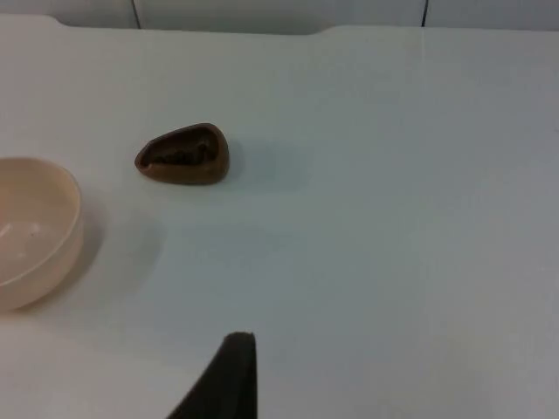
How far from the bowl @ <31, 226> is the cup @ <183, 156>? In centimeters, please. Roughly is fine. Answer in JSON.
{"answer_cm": 16}
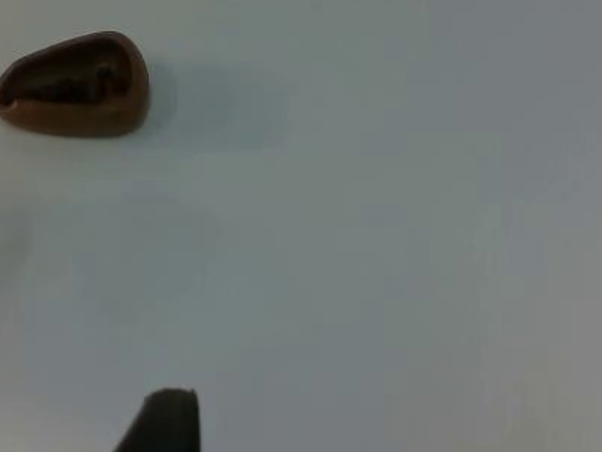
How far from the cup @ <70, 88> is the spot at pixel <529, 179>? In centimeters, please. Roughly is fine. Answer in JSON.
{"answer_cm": 27}
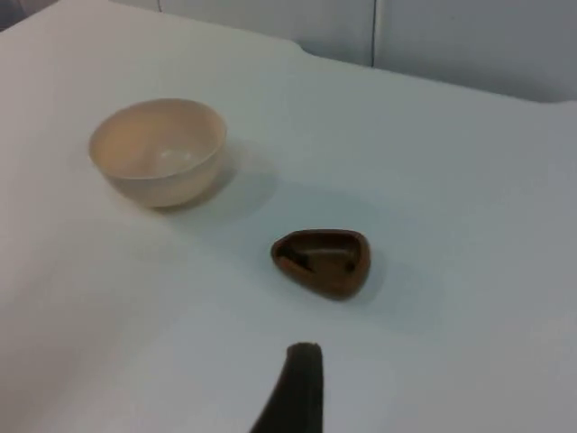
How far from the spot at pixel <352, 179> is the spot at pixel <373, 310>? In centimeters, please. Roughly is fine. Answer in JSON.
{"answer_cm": 19}
